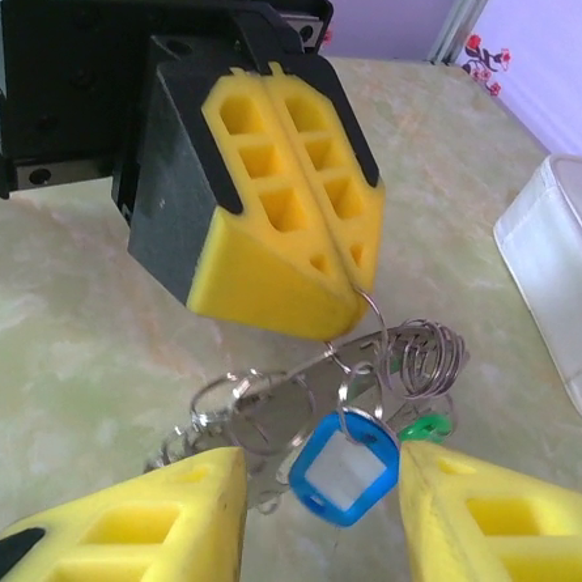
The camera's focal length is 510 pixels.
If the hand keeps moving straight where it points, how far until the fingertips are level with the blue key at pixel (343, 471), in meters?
0.02 meters
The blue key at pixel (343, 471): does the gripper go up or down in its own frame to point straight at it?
down
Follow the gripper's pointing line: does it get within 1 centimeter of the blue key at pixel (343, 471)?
no
